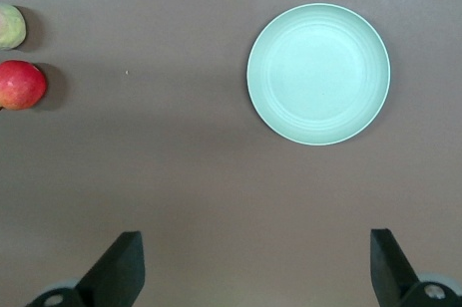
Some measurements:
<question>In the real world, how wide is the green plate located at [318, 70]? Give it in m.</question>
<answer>0.222 m.</answer>
